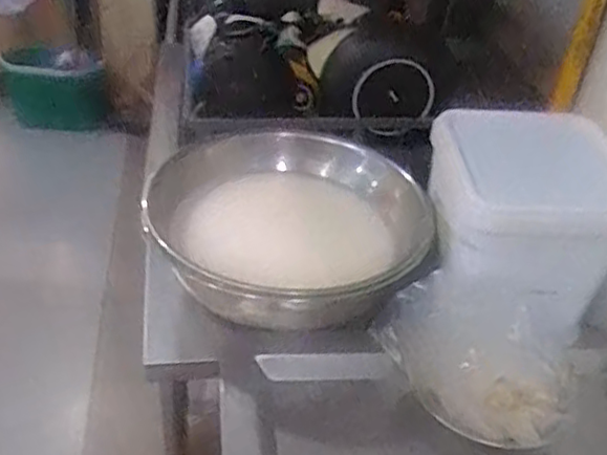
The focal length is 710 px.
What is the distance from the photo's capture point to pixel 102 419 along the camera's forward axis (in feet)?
6.125

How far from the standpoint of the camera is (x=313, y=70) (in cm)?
127.0

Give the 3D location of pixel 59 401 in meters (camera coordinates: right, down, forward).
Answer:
(-0.679, 0.482, 1.959)

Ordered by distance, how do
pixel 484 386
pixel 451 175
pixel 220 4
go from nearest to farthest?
pixel 484 386 < pixel 451 175 < pixel 220 4

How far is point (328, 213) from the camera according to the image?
1.050 metres

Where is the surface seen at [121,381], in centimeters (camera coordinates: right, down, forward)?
(-49.1, 41.3, 190.0)

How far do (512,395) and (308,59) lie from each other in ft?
2.278

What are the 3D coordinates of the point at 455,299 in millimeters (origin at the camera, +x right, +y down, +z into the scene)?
(183, 86, 858)

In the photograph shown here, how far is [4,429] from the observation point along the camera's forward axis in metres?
1.883

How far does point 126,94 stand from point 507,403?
7.409ft

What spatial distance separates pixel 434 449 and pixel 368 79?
667 mm

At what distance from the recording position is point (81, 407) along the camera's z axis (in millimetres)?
1938

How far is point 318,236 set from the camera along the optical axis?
1033 mm

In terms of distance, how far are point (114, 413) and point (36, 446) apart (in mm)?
214

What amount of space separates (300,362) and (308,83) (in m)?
0.573

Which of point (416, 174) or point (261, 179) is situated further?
point (416, 174)

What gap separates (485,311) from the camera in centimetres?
84.5

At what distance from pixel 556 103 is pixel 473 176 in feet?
1.026

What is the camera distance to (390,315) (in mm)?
876

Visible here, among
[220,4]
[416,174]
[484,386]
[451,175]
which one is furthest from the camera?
[220,4]

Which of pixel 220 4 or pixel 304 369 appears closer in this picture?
pixel 304 369

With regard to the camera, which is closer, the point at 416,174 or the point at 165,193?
the point at 165,193

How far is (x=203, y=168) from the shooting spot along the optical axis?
43.59 inches
